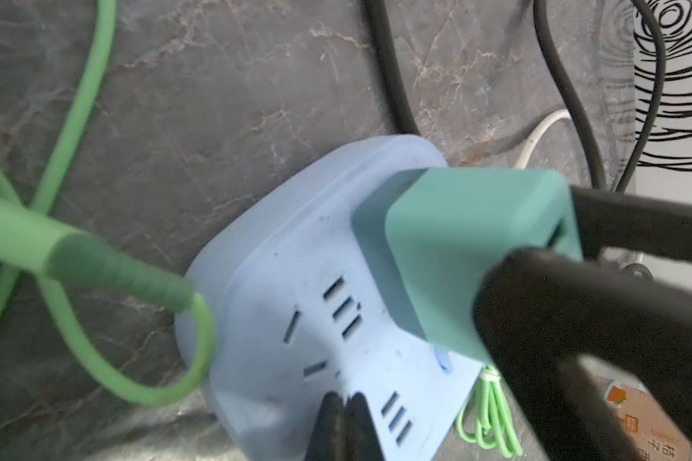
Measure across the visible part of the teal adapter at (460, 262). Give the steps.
True span ≈ 4.5 cm
Endpoints: (416, 316), (538, 170)
Span in the image = sqrt((538 - 416)^2 + (316 - 170)^2) = 190 px
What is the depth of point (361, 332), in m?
0.10
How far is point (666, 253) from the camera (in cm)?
8.1
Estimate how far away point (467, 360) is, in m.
0.14
